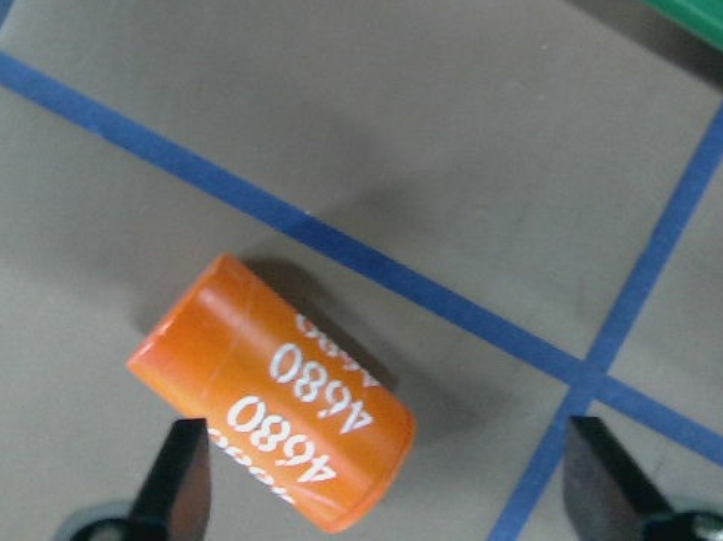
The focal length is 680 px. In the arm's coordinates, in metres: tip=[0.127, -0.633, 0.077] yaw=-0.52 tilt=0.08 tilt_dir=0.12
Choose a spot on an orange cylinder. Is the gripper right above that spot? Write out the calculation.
Orange cylinder: at (293, 408)
Spot straight below the gripper: (367, 362)
Offset right in the image ≈ -0.023 m
Offset up in the image ≈ -0.006 m
Image right, in the arm's axes = (cos(yaw), sin(yaw)) = (cos(-0.52), sin(-0.52)) = (0.868, -0.497)
Image up, in the arm's axes = (-sin(yaw), cos(yaw)) = (0.497, 0.868)
Move = offset right × image right + offset up × image up = -0.023 × (0.868, -0.497) + (-0.006) × (0.497, 0.868) = (-0.023, 0.006) m
New position = tip + move = (0.127, -0.633) + (-0.023, 0.006) = (0.104, -0.627) m
Length of the move = √((-0.023)² + 0.006²) = 0.024 m
Lined up (within 0.02 m)? 0.024 ≥ 0.02, so no
